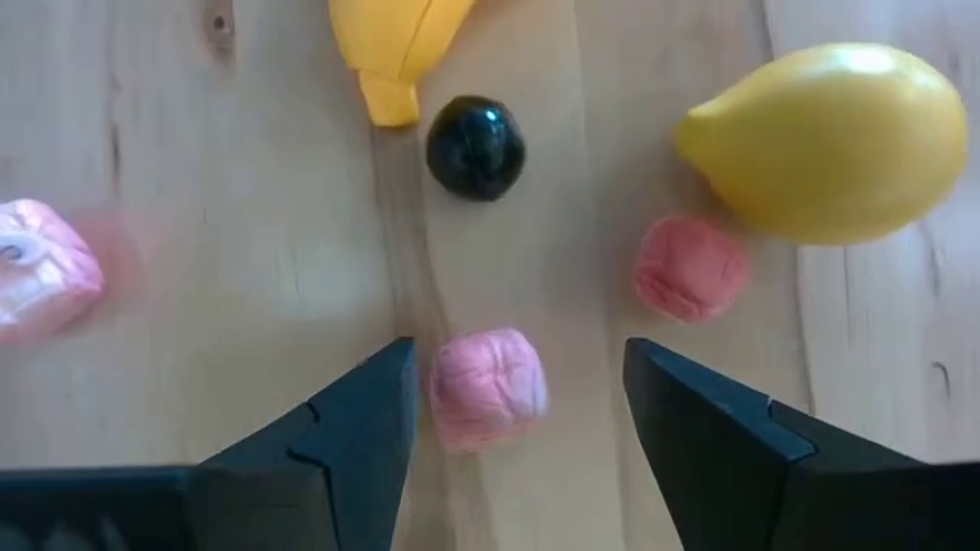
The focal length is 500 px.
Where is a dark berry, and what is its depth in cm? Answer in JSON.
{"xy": [475, 146], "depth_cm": 11.0}
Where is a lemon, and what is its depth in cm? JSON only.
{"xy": [824, 146], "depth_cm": 9.9}
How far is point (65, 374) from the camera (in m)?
0.122
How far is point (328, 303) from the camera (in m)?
0.126
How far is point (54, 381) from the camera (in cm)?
12.2
